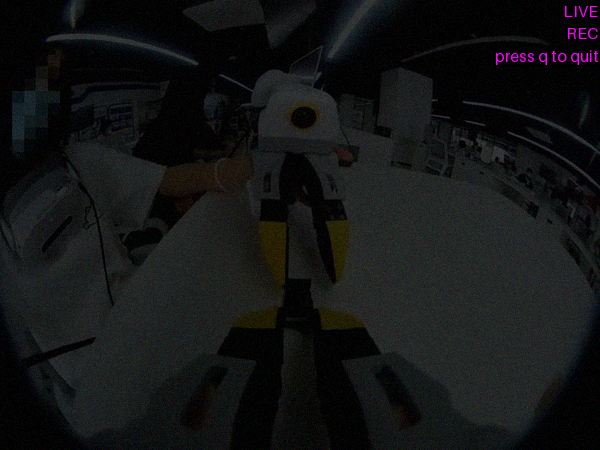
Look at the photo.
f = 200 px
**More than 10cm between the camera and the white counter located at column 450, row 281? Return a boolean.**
True

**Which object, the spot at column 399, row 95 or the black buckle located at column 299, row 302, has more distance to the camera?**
The spot at column 399, row 95.

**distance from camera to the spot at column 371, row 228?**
~23.3cm.

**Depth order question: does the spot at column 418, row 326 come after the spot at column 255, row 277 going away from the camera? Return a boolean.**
False

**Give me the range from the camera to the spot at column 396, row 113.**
~367.0cm.

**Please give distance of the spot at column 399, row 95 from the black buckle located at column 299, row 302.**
~503.7cm.

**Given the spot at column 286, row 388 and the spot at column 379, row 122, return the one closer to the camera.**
The spot at column 286, row 388.

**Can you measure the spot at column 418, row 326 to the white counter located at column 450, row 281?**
~7.5cm.

